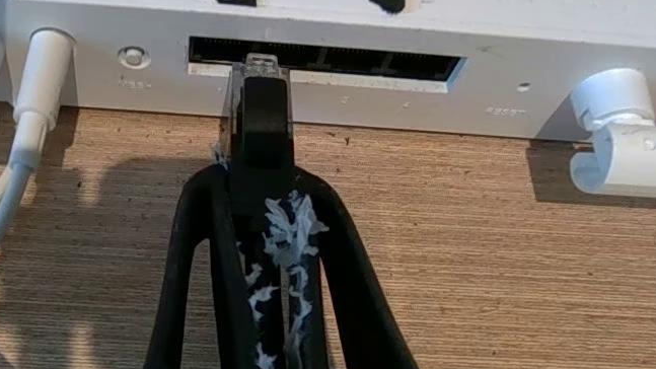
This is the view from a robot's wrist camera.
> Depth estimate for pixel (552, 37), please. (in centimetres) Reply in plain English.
Pixel (552, 37) lies at roughly 13.5 cm from the camera.
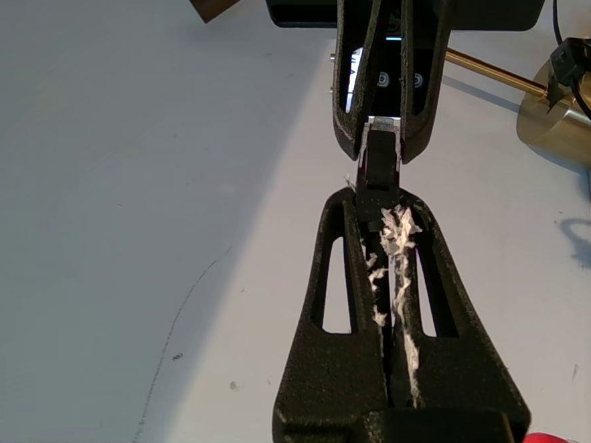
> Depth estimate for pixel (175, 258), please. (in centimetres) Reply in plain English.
Pixel (175, 258) lies at roughly 35.8 cm from the camera.
